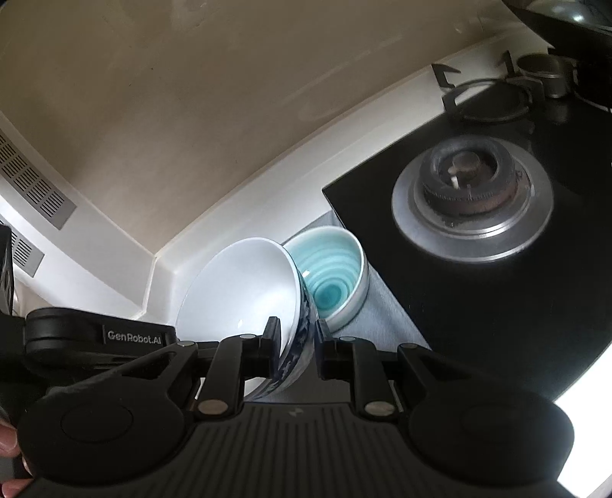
Input: Quick one: depth of point (439, 136)? Tell me briefly.
Output: Roughly 37.3 cm.
Input: Quick one: depth of point (240, 120)? Tell me briefly.
Output: Roughly 43.6 cm.
Input: Quick one: depth of point (254, 465)? Tell me briefly.
Output: Roughly 4.0 cm.
